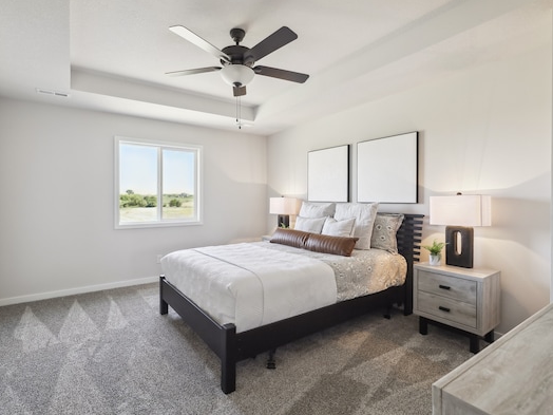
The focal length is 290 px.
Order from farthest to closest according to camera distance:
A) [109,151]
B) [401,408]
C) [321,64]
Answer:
[109,151] > [321,64] > [401,408]

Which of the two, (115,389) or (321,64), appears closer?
(115,389)

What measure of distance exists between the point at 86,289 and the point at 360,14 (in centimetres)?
455

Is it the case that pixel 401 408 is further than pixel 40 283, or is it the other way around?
pixel 40 283

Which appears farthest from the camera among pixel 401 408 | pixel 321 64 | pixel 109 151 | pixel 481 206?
pixel 109 151

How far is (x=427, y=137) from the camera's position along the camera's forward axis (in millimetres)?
3369

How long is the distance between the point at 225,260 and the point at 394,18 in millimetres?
2549

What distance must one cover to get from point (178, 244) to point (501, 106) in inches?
176

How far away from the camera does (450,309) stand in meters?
2.72

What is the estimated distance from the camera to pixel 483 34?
232 centimetres

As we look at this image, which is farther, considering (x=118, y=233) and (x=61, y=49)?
(x=118, y=233)

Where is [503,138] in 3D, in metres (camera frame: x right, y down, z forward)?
(2.09, -0.64, 2.81)

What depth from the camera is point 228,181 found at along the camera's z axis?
5307 millimetres

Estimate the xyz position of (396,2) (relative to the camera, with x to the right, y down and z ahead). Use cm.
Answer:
(90, -155, 224)

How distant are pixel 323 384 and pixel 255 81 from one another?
10.9 feet

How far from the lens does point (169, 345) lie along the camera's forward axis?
2.58m

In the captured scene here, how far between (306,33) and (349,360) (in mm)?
2817

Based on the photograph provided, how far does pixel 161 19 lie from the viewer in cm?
237

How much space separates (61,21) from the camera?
6.54 ft

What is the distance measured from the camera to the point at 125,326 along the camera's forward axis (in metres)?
2.94

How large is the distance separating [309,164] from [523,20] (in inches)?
116

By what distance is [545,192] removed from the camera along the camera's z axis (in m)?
2.59

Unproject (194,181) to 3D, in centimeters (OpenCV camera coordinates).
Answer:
(-143, -46, 505)
